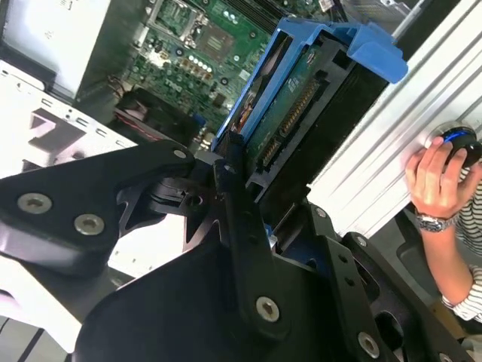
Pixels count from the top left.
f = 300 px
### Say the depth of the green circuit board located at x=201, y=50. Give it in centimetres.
41.8 centimetres

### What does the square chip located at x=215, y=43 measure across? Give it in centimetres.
4.3 centimetres

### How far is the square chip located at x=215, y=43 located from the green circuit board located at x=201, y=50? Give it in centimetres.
2.2 centimetres

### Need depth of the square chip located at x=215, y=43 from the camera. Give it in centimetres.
41.3 centimetres

